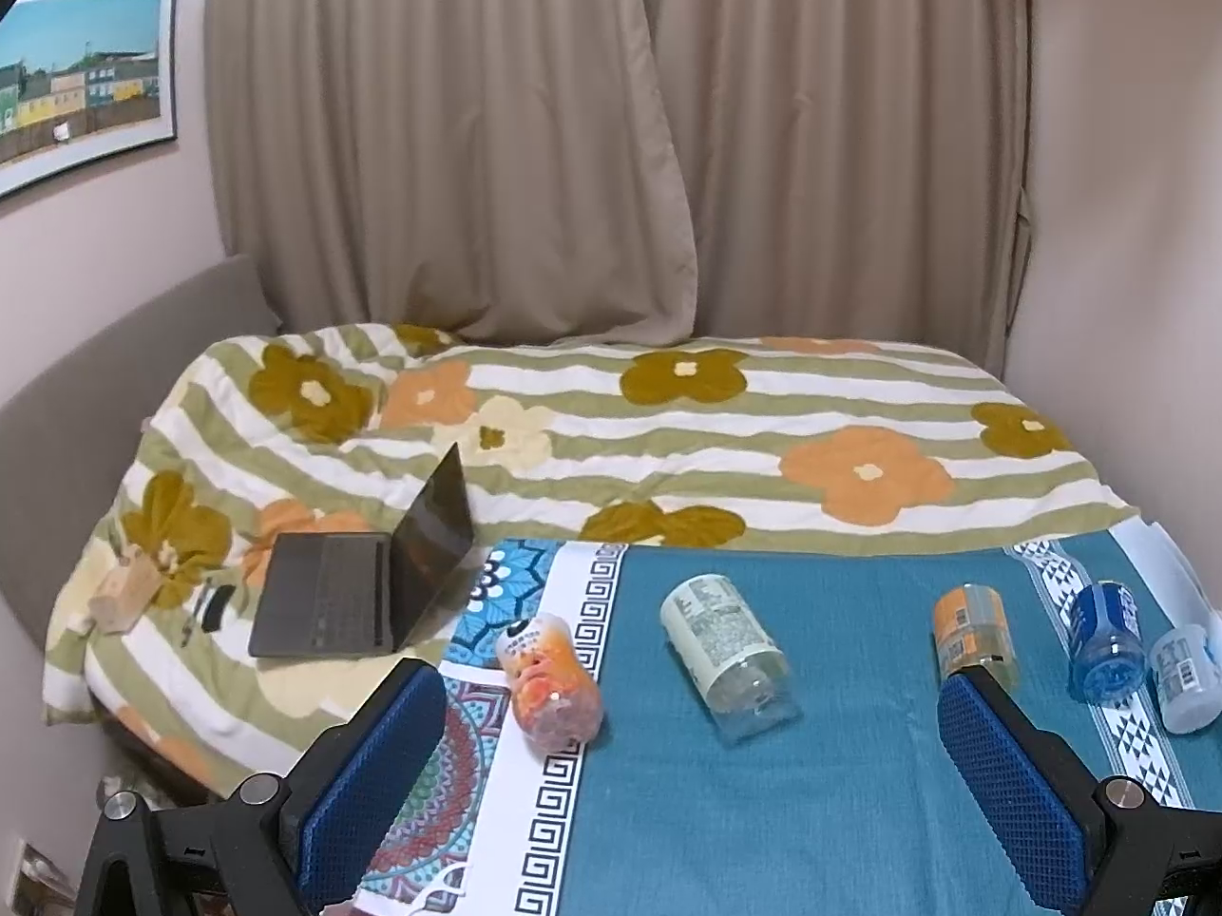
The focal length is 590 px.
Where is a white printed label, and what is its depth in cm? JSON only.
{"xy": [727, 648], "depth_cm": 37.4}
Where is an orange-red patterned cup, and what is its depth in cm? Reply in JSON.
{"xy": [547, 677], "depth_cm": 35.4}
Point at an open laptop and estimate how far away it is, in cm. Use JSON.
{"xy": [356, 582], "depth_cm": 76.6}
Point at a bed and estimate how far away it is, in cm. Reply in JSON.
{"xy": [603, 429], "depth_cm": 109.1}
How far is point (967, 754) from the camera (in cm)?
9.7
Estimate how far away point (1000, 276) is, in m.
1.376
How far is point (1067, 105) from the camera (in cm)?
95.7
